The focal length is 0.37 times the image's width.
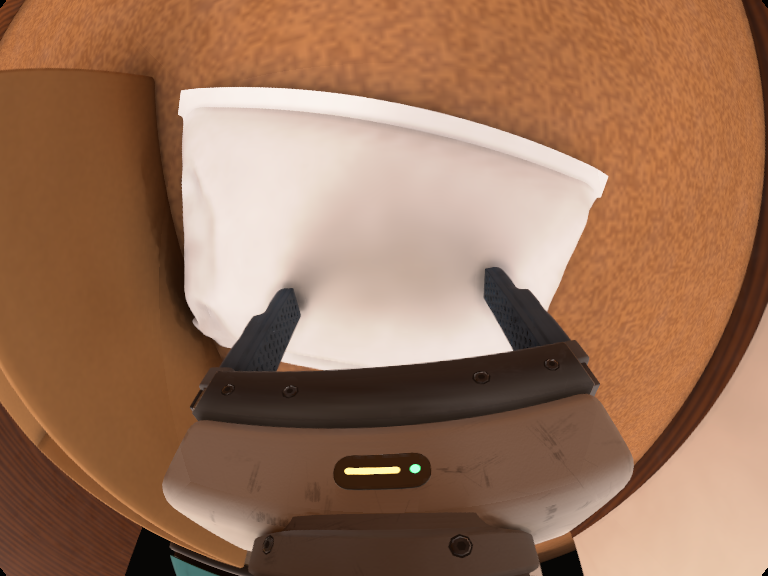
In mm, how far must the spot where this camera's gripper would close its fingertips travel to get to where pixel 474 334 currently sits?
68

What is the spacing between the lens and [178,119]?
0.505ft

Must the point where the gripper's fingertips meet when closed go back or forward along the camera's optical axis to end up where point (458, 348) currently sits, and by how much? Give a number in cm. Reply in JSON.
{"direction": "forward", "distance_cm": 3.0}

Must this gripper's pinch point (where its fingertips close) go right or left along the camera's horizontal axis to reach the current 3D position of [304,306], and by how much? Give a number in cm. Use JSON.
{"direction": "left", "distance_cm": 5.2}

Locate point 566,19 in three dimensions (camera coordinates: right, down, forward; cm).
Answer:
(13.8, -20.3, 11.4)

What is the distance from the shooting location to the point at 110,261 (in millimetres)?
124

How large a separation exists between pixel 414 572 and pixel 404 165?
159mm

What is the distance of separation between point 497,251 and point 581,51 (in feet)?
0.596

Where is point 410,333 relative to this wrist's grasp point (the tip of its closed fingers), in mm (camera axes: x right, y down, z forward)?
(14, 27, 20)

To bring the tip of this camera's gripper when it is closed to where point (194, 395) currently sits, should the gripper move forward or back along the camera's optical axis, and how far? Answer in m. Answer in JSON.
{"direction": "forward", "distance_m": 0.039}

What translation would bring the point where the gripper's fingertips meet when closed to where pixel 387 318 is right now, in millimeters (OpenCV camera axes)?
(-1, 16, 12)

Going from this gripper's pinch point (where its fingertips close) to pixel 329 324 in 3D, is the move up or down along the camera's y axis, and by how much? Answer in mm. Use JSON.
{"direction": "down", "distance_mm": 21}

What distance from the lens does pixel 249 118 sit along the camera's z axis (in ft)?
0.451

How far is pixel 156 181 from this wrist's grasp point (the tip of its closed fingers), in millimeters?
202

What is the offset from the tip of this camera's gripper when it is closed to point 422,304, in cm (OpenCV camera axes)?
(2.0, 0.7, 0.7)

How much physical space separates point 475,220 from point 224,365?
0.477ft

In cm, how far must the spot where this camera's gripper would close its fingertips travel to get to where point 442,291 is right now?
3.1

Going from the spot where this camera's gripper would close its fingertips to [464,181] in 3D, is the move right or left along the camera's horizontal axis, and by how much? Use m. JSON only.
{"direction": "right", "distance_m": 0.042}

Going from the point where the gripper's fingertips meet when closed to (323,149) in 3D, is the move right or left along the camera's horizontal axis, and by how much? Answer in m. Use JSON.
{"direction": "left", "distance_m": 0.036}

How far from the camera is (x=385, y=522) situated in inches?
1.36
